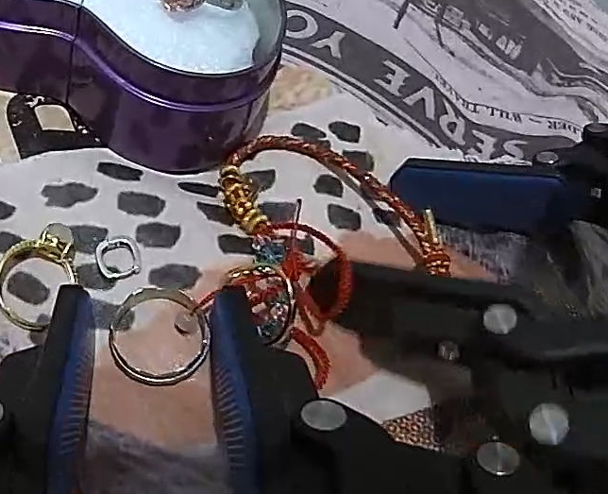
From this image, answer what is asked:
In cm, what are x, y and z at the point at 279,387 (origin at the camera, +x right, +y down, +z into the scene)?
(-0.3, 2.3, 9.3)

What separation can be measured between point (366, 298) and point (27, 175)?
8.6 cm

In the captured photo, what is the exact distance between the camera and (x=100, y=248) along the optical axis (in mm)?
128

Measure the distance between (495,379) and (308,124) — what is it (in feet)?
0.340

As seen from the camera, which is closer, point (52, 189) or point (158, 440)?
point (158, 440)

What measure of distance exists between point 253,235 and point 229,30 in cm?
5.7

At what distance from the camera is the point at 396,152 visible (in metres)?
0.182

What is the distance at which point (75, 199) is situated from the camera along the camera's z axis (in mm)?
132

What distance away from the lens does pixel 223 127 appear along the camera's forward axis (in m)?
0.147

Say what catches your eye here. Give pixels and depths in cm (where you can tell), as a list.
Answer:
- open purple heart-shaped tin (115,98): 13.5 cm
- small silver ring (112,260)
- plain gold ring (159,336)
- setting (33,270): 11.8 cm

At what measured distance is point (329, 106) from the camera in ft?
0.601

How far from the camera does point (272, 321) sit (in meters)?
0.128

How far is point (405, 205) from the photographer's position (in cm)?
17.1

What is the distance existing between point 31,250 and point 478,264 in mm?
117

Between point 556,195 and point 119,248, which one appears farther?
point 556,195

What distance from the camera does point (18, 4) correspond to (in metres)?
0.122

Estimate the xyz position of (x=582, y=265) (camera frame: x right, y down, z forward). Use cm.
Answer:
(8.9, 0.9, 16.9)

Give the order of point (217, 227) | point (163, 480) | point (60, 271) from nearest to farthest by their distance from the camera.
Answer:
point (163, 480) < point (60, 271) < point (217, 227)
